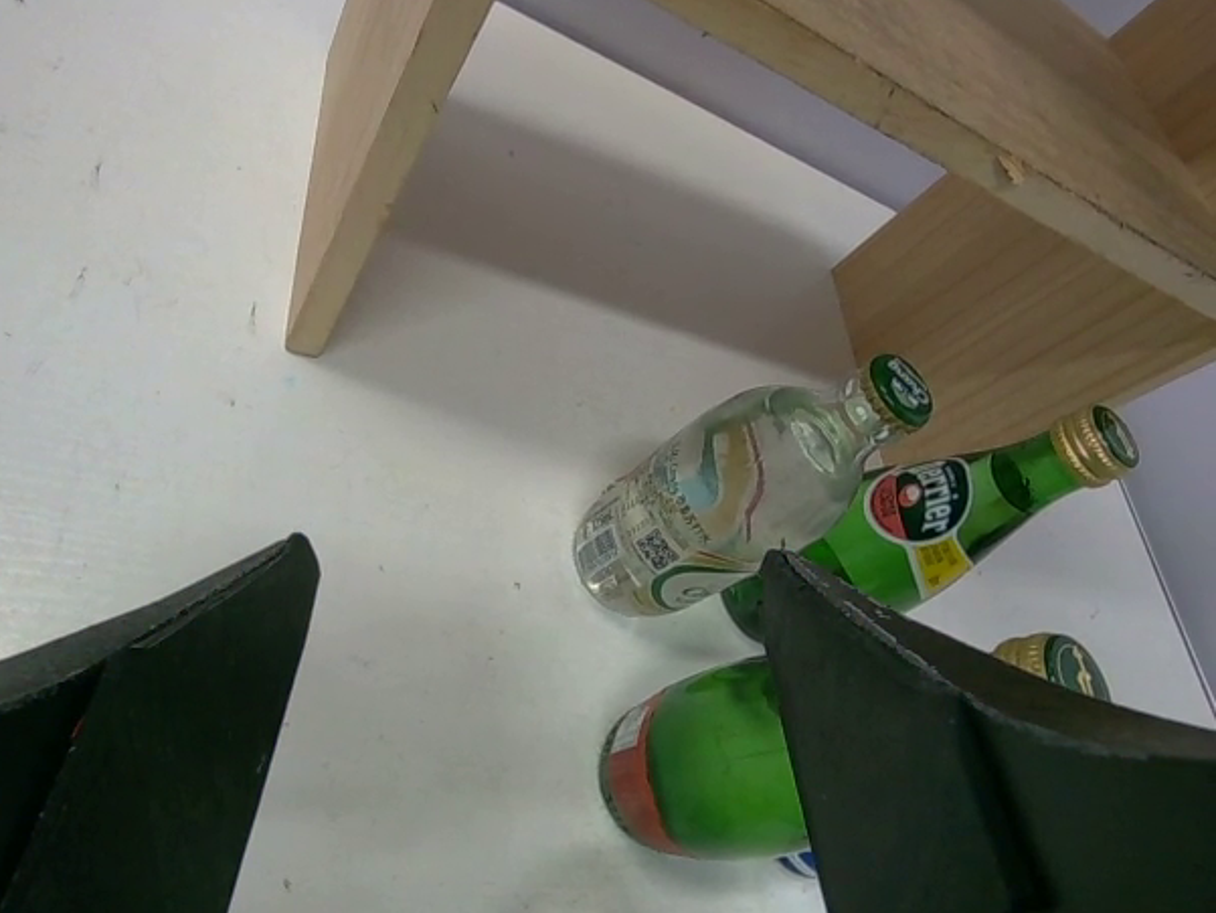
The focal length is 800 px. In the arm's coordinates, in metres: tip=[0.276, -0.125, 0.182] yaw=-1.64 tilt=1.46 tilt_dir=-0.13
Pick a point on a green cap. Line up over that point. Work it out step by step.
Green cap: at (899, 393)
Spot straight below the gripper: (296, 741)
Offset right in the image ≈ 0.128 m
Offset up in the image ≈ 0.090 m
Image right, in the arm's axes = (cos(yaw), sin(yaw)) = (cos(-1.64), sin(-1.64)) = (-0.069, -0.998)
Image up, in the arm's axes = (-sin(yaw), cos(yaw)) = (0.998, -0.069)
Move = offset right × image right + offset up × image up = 0.128 × (-0.069, -0.998) + 0.090 × (0.998, -0.069) = (0.081, -0.134) m
New position = tip + move = (0.276, -0.125) + (0.081, -0.134) = (0.357, -0.259) m
Distance to move = √(0.081² + (-0.134)²) = 0.157 m
Already lined up (within 0.02 m)? 0.157 ≥ 0.02, so no
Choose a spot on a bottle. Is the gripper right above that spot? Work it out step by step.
Bottle: at (759, 474)
Spot straight below the gripper: (296, 741)
Offset right in the image ≈ 0.115 m
Offset up in the image ≈ 0.083 m
Image right, in the arm's axes = (cos(yaw), sin(yaw)) = (cos(-1.64), sin(-1.64)) = (-0.069, -0.998)
Image up, in the arm's axes = (-sin(yaw), cos(yaw)) = (0.998, -0.069)
Move = offset right × image right + offset up × image up = 0.115 × (-0.069, -0.998) + 0.083 × (0.998, -0.069) = (0.075, -0.120) m
New position = tip + move = (0.276, -0.125) + (0.075, -0.120) = (0.351, -0.245) m
Distance to move = √(0.075² + (-0.120)²) = 0.142 m
Lined up (within 0.02 m)? 0.142 ≥ 0.02, so no
